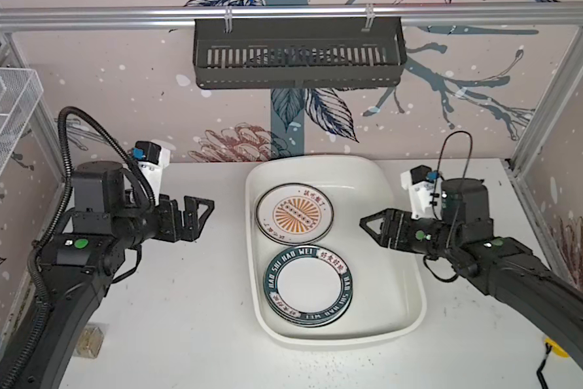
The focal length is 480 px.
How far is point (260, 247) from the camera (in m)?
1.062
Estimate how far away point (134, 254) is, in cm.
70.8
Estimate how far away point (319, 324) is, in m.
0.922
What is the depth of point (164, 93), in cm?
112.3
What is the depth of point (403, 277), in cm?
97.7
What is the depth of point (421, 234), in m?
0.761
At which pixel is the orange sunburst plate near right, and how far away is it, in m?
(288, 213), 1.117 m
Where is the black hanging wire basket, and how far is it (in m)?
(265, 61), 1.073 m
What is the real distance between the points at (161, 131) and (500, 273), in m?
0.865
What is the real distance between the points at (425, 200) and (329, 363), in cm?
35.9
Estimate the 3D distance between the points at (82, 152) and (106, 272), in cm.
75.8
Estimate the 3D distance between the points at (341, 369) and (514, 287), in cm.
40.5
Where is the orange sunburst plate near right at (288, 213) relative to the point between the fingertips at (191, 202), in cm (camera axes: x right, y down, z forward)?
17.7, 2.3, 31.5
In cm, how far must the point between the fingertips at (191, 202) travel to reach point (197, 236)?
9.4
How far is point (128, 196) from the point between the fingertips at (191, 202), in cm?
11.0
